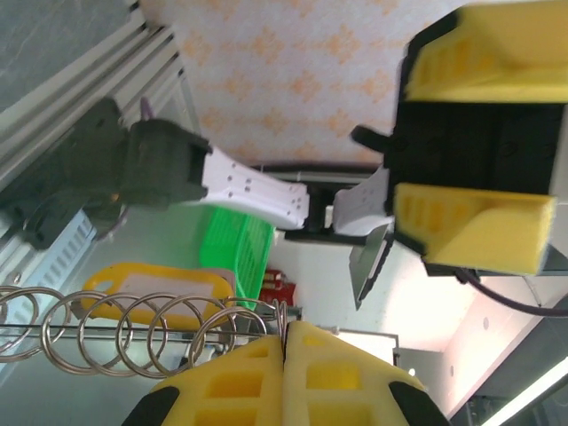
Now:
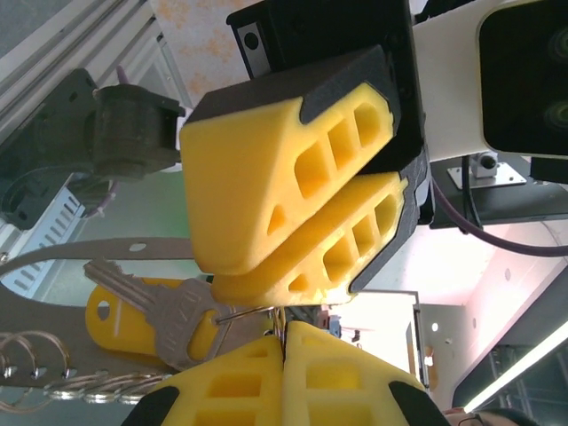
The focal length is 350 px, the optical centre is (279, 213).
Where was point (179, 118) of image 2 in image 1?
[207, 156]
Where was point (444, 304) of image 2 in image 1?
[422, 350]
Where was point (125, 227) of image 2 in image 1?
[130, 254]
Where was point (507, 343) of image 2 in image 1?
[484, 393]
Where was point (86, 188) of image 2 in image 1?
[100, 211]
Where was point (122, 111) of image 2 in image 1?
[156, 144]
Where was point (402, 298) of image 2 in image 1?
[382, 341]
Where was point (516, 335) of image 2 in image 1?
[494, 386]
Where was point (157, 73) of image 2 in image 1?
[175, 105]
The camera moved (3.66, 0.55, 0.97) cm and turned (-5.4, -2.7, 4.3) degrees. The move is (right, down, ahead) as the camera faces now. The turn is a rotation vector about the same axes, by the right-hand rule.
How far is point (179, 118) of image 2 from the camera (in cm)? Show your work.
Match in image 1: (207, 156)
Lens distortion: small
Without the rotation = (207, 156) rotated by (5.4, 2.7, -4.3) degrees = (217, 127)
Parallax in x = 217 - 179 = 38 px
Pixels from centre = 217 - 279 = -62 px
Depth = (focal length · move right - pixels from centre · move ahead) / parallax = (350 · 3.66 - (-62) · 0.97) / 38 = (1281 - (-60.14)) / 38 = 1341.14 / 38 = 35.3 cm
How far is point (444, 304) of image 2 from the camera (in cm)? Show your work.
Match in image 1: (422, 350)
Lens distortion: small
Without the rotation = (422, 350) rotated by (5.4, 2.7, -4.3) degrees = (446, 304)
Parallax in x = 446 - 444 = 2 px, too small to triangulate
Estimated depth ≈ 560.8 cm
